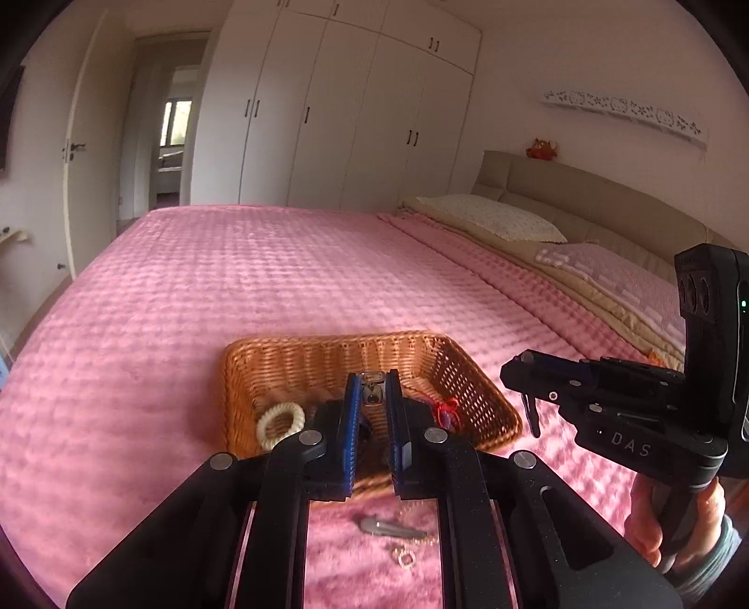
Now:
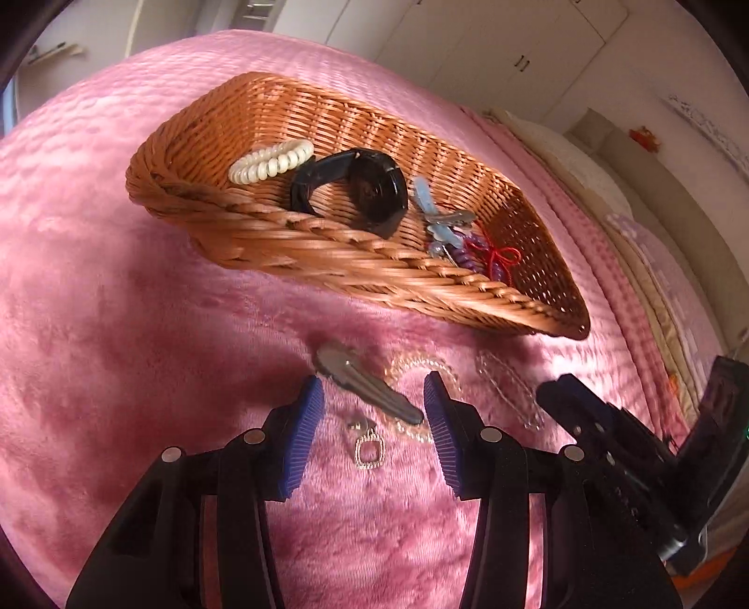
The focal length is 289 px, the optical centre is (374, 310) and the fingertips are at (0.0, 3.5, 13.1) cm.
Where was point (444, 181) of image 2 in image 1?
[389, 362]
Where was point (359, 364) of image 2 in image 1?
[384, 521]
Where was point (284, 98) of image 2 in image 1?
[256, 357]
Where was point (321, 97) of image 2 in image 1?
[282, 348]
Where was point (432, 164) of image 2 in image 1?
[375, 356]
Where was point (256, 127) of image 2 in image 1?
[248, 385]
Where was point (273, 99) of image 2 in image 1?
[249, 360]
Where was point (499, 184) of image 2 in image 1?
[429, 341]
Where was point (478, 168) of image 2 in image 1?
[409, 339]
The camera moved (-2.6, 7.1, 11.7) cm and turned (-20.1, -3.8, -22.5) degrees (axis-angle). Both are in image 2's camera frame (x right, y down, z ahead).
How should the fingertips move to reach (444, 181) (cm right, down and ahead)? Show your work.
In image 1: (389, 362)
Lens distortion: too large to triangulate
Estimated depth ≈ 25.4 cm
Right of the camera ≈ 6.8 cm
Down from the camera ≈ -12.4 cm
Offset = (right, down, depth) - fingertips = (6.8, -12.4, 25.4) - (0.0, 3.5, 13.1) = (6.8, -15.9, 12.3) cm
Between the fingers? no
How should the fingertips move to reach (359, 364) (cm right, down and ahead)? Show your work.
In image 1: (384, 521)
Lens distortion: too large to triangulate
Estimated depth ≈ 12.9 cm
Right of the camera = (x - centre x) · depth / focal length = (359 - 374) · 12.9 / 289 = -0.7 cm
Down from the camera = (y - centre y) · depth / focal length = (364 - 310) · 12.9 / 289 = 2.4 cm
Offset = (right, down, depth) - fingertips = (-0.7, 2.4, 12.9) - (0.0, 3.5, 13.1) = (-0.7, -1.1, -0.2) cm
Between the fingers? maybe
